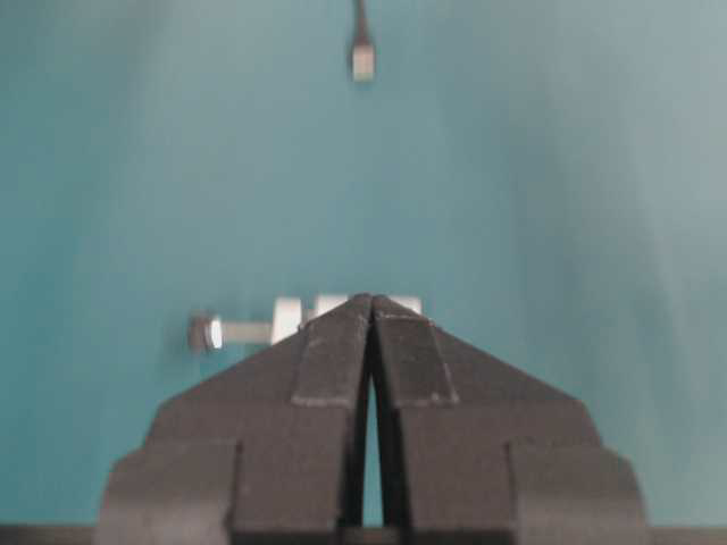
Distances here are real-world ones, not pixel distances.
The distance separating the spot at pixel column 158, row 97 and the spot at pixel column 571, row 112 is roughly 23cm.
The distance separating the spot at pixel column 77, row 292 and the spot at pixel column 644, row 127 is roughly 30cm.
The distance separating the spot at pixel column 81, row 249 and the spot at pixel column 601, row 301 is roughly 25cm.
